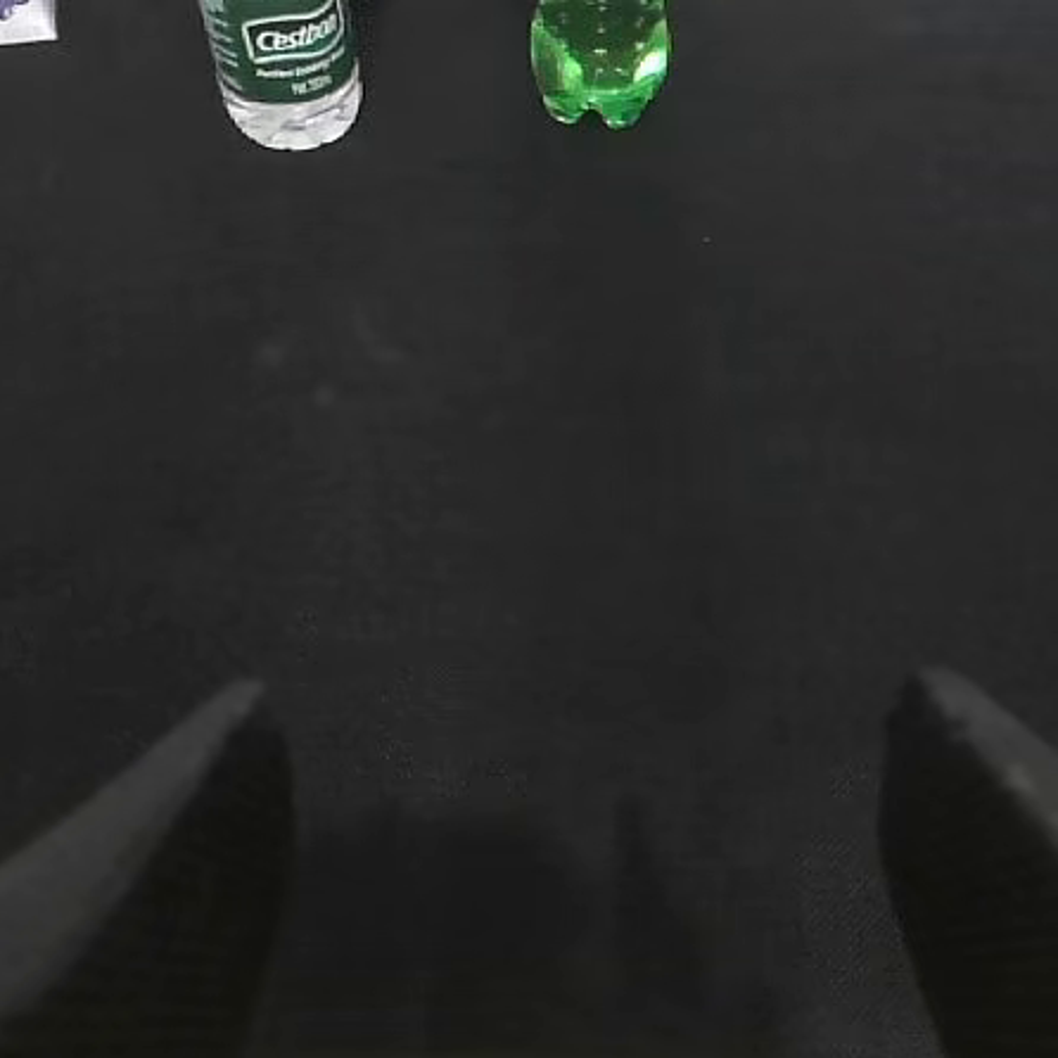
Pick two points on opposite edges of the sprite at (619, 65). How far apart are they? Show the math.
True size ~ 5.5 cm
Opposite edges: (532, 65), (667, 65)
Apparent size = 667 - 532 = 135 px
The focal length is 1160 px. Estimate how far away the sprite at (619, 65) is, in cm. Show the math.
Distance from the camera = focal length * true size / apparent size = 1160 * 5.5 / 135 = 47.3 cm
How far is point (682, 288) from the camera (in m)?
0.45
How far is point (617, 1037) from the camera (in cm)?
30.7
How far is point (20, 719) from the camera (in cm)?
33.8
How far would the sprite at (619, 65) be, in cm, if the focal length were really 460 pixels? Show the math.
Distance from the camera = focal length * true size / apparent size = 460 * 5.5 / 135 = 18.7 cm
